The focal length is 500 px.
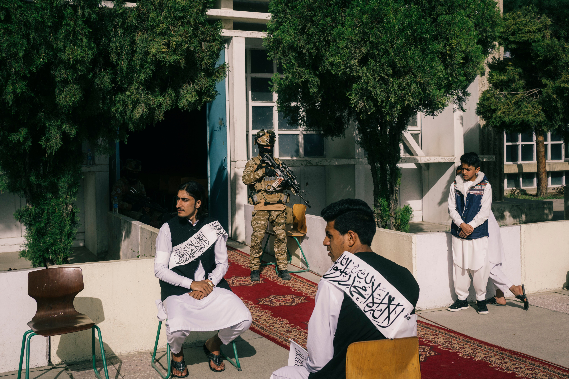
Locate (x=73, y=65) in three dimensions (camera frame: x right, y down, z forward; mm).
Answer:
(-2327, -1368, 5535)

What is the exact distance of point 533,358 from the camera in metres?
4.54

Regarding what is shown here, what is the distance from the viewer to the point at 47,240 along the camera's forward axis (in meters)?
6.18

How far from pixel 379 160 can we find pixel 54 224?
197 inches

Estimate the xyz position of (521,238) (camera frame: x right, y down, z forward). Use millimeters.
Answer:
(3216, 668, 6809)

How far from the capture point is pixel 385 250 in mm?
6332

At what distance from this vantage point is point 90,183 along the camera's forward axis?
9.71 meters

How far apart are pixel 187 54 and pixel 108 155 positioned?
2.93 meters

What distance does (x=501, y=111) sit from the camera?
843 centimetres

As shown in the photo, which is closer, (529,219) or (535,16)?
(535,16)

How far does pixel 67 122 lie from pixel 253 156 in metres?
5.96

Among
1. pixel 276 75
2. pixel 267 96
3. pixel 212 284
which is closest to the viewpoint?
pixel 212 284

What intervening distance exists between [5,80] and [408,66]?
15.4ft

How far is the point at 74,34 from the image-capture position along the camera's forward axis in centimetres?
550

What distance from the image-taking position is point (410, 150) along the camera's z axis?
1290 centimetres

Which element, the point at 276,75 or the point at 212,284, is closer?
the point at 212,284

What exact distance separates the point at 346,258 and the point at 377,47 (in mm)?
4687

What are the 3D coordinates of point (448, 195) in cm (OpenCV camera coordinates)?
(414, 14, 1270)

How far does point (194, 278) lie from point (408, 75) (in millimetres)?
3899

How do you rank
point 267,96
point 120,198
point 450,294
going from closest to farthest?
point 450,294 < point 120,198 < point 267,96

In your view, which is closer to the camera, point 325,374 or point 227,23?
point 325,374

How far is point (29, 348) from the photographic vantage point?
13.3ft

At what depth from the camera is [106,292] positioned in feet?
15.2
